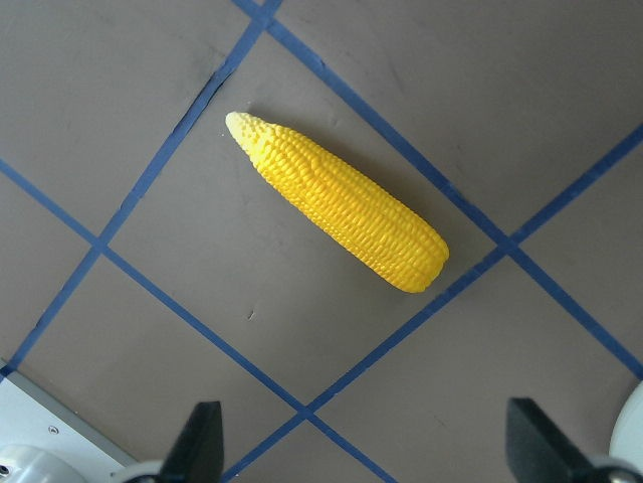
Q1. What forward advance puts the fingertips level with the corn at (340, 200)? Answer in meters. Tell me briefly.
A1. The approach-axis offset between the TCP and the corn at (340, 200) is 0.158 meters.

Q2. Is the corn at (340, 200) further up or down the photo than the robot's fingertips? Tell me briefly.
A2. In the photo, the corn at (340, 200) appears further up.

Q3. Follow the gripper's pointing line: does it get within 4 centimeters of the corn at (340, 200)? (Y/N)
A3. N

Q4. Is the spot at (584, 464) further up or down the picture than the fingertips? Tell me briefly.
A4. The spot at (584, 464) is further down in the picture.

